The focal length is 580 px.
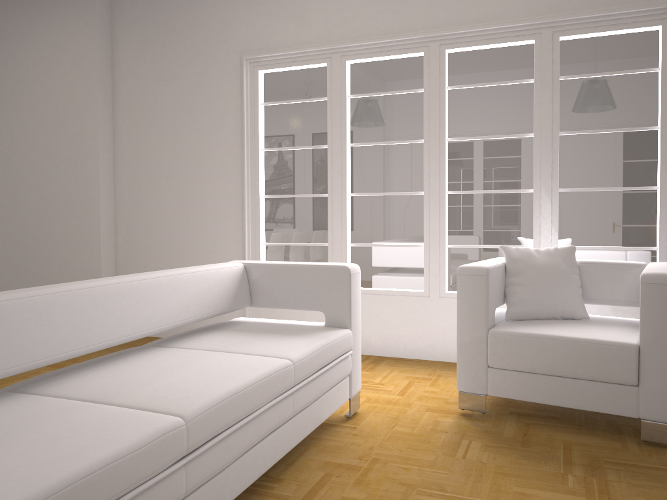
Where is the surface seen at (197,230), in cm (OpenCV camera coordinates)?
(-123, -7, 522)

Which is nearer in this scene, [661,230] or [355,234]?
[661,230]

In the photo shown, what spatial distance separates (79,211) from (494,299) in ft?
13.2

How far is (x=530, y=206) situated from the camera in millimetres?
4216

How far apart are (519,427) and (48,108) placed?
5.04 meters

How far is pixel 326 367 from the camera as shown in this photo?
2.77 m

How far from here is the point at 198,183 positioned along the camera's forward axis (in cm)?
520

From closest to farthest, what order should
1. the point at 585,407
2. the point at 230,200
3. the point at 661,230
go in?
1. the point at 585,407
2. the point at 661,230
3. the point at 230,200

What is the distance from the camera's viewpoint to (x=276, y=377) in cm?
227

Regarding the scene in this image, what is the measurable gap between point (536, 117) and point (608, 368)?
1994 mm

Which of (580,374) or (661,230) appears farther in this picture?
(661,230)

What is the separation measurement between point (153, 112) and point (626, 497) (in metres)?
4.71

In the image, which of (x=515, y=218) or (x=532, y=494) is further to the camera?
(x=515, y=218)

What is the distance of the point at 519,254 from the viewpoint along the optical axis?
3.49 metres

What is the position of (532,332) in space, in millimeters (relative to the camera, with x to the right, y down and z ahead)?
(1049, 498, 3044)

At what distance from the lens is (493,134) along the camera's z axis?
430 cm

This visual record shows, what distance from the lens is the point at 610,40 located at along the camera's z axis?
13.1 ft

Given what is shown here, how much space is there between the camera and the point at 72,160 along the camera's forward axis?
5487 millimetres

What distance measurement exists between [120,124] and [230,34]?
1.40 m

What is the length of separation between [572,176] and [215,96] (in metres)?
3.02

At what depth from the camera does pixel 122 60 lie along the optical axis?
5460 millimetres

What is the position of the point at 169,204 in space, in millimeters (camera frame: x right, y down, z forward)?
(-1508, -305, 5317)

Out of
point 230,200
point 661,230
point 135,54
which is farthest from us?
point 135,54
